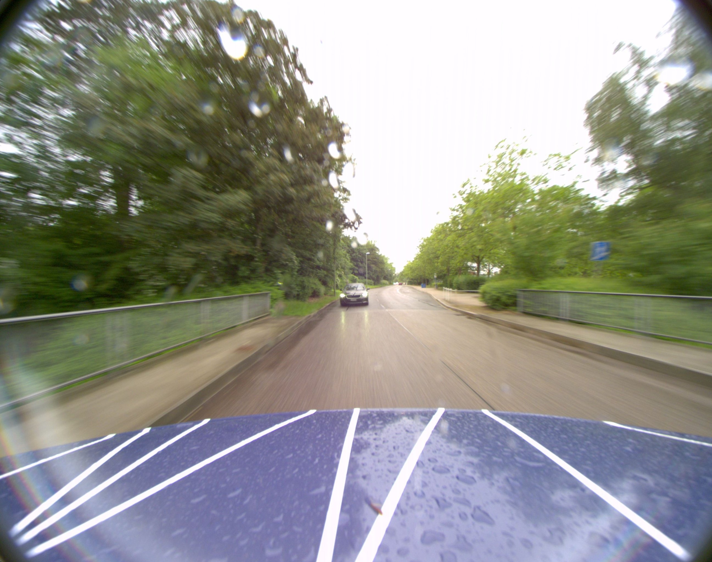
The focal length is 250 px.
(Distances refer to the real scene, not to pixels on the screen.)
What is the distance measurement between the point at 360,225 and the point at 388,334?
6.67 meters

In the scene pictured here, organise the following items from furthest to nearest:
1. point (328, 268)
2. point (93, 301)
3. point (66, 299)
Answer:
point (328, 268), point (93, 301), point (66, 299)

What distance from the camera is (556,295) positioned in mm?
8848

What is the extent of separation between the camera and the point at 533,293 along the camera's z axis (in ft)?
32.9

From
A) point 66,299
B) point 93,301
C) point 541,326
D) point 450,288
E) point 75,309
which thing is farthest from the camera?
point 450,288

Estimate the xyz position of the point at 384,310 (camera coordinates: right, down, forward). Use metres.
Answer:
(1.71, 1.70, 15.80)

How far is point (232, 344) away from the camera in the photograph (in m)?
6.24

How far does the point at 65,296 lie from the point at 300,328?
10.1m

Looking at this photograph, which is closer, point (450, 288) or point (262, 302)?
point (262, 302)

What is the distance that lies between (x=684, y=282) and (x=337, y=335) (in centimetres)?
984

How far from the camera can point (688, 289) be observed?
291 inches

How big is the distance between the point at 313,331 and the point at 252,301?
2295 mm

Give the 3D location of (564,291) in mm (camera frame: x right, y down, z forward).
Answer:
(7674, 270, 9283)

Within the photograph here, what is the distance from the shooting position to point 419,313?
47.1 ft

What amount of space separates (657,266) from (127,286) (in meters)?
22.4

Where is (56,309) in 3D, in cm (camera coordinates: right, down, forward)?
(-1269, 110, 1055)

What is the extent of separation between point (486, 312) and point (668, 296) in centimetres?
583

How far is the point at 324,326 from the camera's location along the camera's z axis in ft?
31.4

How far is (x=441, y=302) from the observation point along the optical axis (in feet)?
72.2

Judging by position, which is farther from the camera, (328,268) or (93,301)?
(328,268)

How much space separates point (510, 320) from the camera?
1021cm

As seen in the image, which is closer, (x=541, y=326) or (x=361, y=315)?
(x=541, y=326)

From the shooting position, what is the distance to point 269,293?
1136 centimetres
